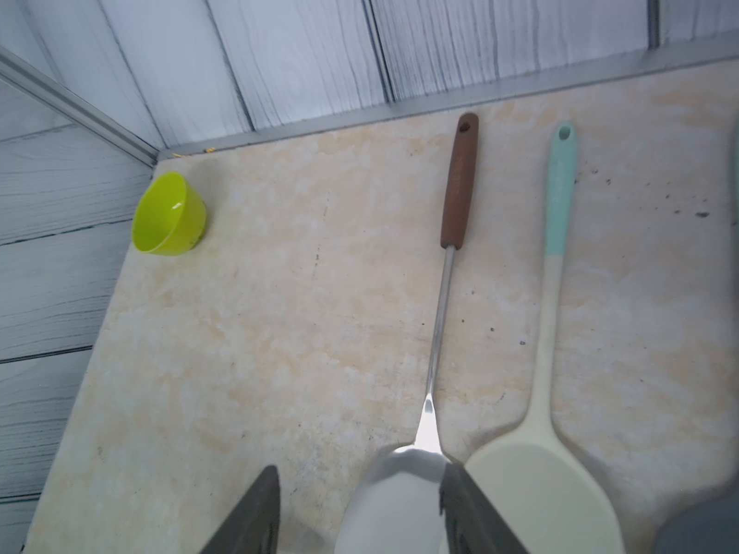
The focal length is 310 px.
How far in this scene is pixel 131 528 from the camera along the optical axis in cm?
35.2

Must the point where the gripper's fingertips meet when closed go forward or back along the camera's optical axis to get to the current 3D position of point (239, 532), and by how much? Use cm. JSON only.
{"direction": "back", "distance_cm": 2.9}

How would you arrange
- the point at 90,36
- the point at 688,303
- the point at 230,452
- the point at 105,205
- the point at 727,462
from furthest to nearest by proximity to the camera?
the point at 105,205, the point at 90,36, the point at 230,452, the point at 688,303, the point at 727,462

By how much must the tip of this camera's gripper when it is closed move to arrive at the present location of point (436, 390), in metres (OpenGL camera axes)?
(0.055, -0.030, -0.155)

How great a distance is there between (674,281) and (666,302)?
0.55 inches

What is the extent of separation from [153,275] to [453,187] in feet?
1.51

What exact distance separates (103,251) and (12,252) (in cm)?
10.6

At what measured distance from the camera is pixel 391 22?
29.1cm

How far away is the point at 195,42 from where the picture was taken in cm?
36.1

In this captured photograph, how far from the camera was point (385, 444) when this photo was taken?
0.25 meters

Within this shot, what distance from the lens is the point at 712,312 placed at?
191 millimetres

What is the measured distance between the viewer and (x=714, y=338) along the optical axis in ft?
0.61

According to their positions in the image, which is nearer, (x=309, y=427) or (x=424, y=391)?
(x=424, y=391)

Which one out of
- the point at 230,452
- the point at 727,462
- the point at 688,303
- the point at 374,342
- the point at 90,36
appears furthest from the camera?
the point at 90,36

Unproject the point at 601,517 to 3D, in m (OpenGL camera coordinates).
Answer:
(0.137, -0.133, -0.178)

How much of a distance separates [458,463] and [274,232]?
0.30 meters

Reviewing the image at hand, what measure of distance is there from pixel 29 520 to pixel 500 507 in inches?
27.98

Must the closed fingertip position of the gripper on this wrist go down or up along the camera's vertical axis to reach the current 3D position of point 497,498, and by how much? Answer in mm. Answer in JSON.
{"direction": "down", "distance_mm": 85}

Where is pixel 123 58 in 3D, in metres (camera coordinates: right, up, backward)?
(-0.311, 0.257, -0.401)

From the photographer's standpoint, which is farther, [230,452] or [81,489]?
[81,489]

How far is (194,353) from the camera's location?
388mm

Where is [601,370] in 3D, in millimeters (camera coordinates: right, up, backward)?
(154, -58, -206)

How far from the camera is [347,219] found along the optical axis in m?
0.34

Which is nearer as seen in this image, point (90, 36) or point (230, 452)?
point (230, 452)

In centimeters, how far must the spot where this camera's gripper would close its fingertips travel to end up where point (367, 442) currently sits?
18.4

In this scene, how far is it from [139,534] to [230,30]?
540 mm

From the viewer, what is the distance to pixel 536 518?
0.639 feet
